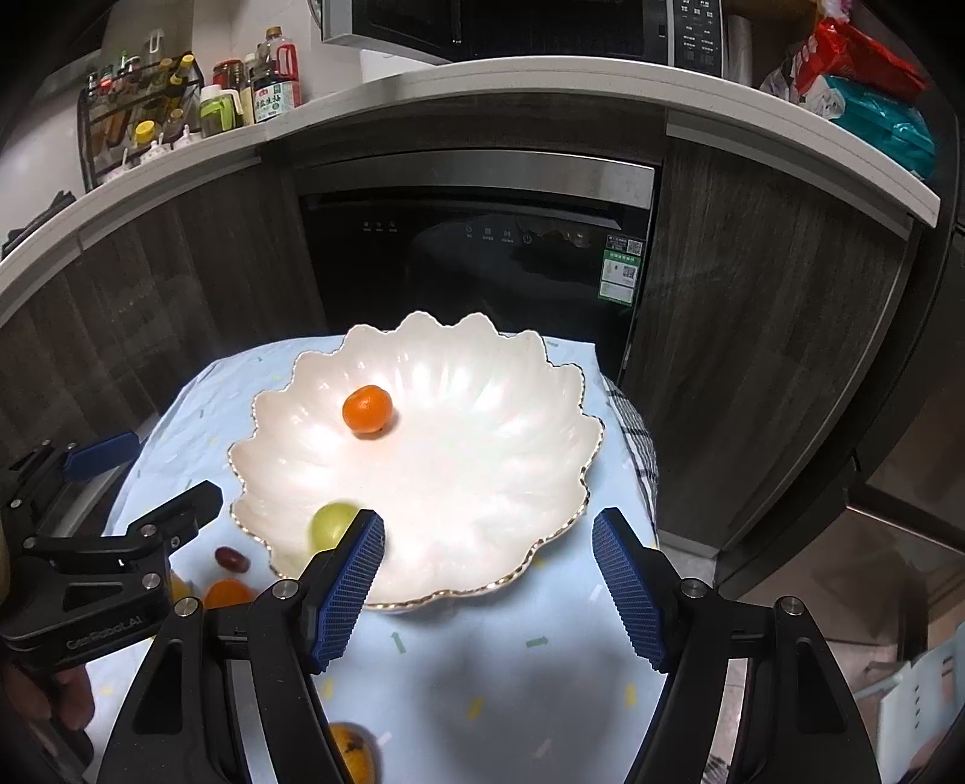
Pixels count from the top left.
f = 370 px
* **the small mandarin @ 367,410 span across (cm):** 4.6
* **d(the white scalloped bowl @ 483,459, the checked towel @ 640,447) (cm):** 14.5
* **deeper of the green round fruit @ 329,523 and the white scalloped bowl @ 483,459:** white scalloped bowl
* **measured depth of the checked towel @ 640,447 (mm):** 321
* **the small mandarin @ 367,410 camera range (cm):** 30.3
